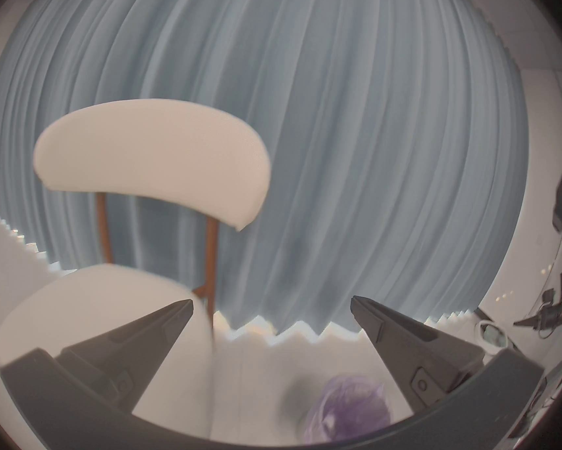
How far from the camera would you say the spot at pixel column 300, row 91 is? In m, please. about 0.383 m
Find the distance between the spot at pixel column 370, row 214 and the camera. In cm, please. about 55.3 cm
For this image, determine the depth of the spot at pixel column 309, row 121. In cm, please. about 41.7 cm
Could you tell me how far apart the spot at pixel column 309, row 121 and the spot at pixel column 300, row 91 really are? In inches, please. about 3.4 in
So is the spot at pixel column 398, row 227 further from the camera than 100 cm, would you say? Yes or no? no
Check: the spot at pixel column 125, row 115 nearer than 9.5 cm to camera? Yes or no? no
